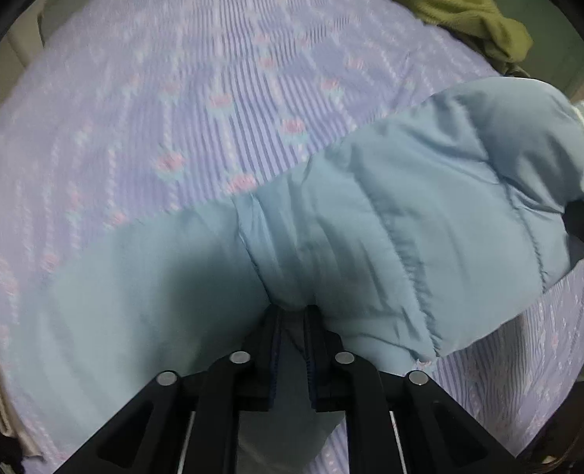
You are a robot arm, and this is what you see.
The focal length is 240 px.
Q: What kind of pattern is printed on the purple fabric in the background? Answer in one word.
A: Floral
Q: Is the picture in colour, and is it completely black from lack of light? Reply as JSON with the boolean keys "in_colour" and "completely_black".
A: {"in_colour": true, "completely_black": false}
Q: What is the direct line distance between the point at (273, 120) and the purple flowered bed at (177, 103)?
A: Around 3.6in.
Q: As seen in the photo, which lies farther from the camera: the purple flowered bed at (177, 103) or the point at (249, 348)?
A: the purple flowered bed at (177, 103)
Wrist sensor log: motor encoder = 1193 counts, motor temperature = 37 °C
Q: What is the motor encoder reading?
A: The motor encoder reads 1193 counts.
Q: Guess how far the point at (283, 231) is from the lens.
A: The camera is 4.8in from the point at (283, 231).
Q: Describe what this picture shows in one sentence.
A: Dark gripper fingers reach in over a crumpled light blue garment lying on purple flowered fabric, with a bit of olive green cloth at the top right.
